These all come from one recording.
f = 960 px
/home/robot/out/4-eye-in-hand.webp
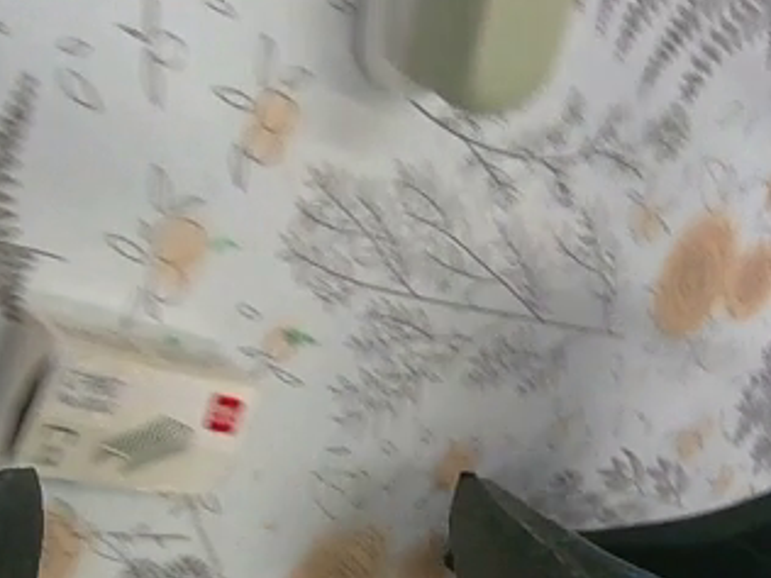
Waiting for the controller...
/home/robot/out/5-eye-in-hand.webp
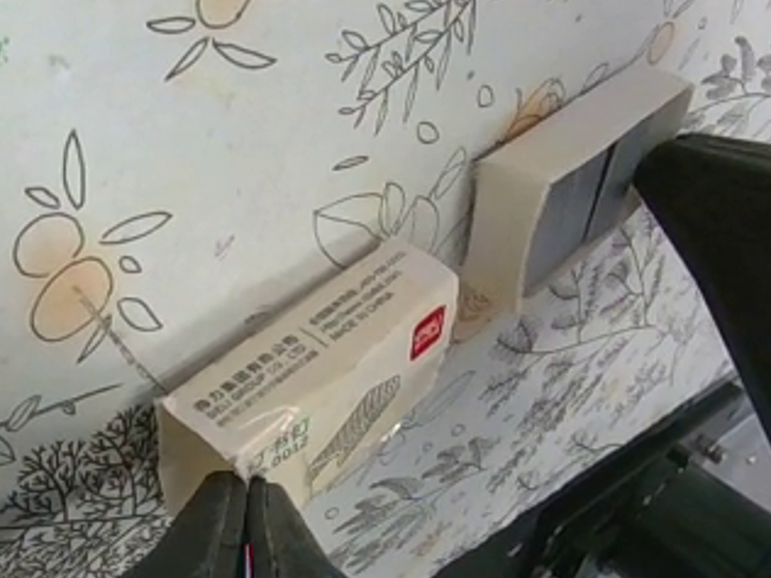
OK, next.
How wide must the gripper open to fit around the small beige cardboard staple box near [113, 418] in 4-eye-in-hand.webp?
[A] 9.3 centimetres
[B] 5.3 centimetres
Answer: [B]
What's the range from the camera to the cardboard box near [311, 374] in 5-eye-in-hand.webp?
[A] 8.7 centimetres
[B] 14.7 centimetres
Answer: [B]
